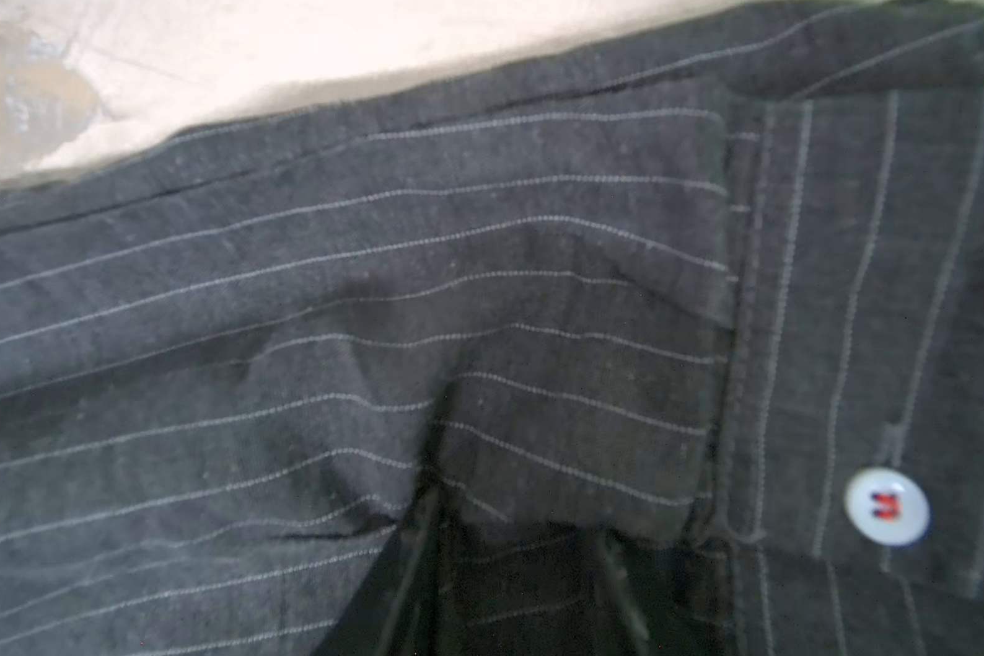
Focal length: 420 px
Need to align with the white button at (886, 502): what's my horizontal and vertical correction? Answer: 68 mm right and 21 mm up
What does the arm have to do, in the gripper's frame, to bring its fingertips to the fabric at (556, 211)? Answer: 12 mm right, 58 mm up and 31 mm forward
